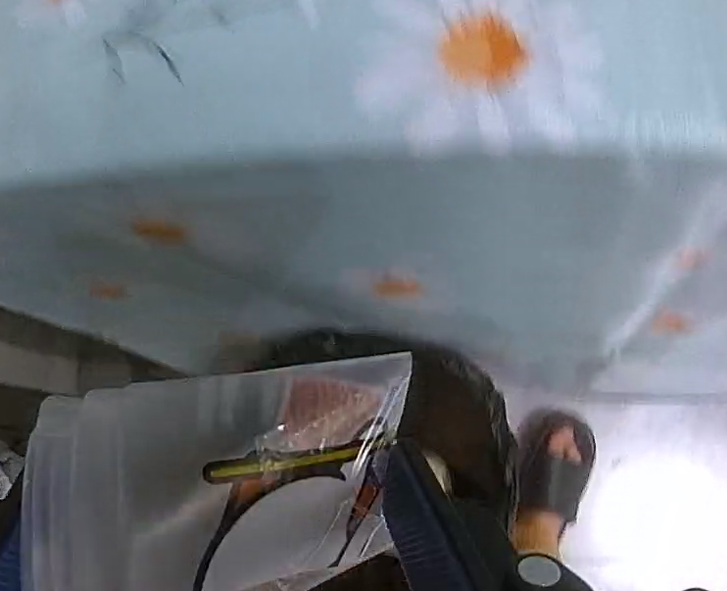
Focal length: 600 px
Is the printed plastic wrapper at (210, 517) more in the foreground than pixel (194, 58)? True or false?
Answer: true
Is pixel (644, 477) more in the foreground than pixel (495, 400)? True or false?
Answer: false
Is pixel (638, 270) more in the foreground than pixel (672, 80)? True or false?
Answer: false
Is pixel (512, 34) more in the foreground than pixel (23, 272)? True or false?
Answer: true
